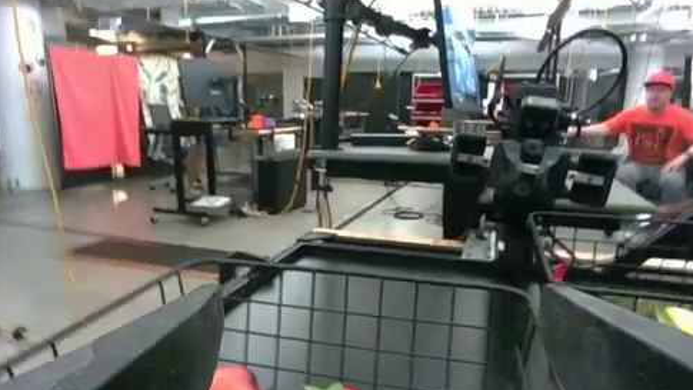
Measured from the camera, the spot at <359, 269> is 29.4in away.
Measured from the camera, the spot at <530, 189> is 22.5in away.
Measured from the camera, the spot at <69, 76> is 209.3in away.
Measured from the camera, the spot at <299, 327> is 21.4in away.
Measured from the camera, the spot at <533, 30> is 199.4in away.
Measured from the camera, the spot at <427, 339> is 20.3in away.
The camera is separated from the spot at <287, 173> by 192.7in.
